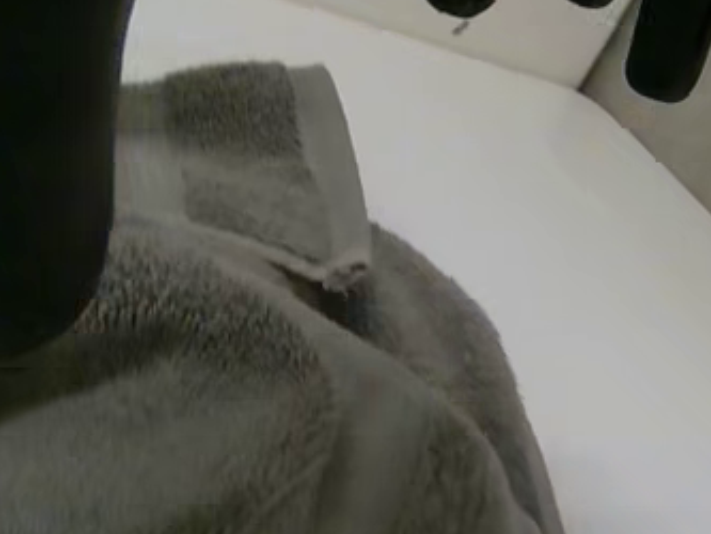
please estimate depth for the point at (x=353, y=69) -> 641 mm
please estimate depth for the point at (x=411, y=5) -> 748 mm
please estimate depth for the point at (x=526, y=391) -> 388 mm
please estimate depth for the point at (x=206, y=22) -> 604 mm
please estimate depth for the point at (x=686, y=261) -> 605 mm
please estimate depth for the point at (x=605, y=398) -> 411 mm
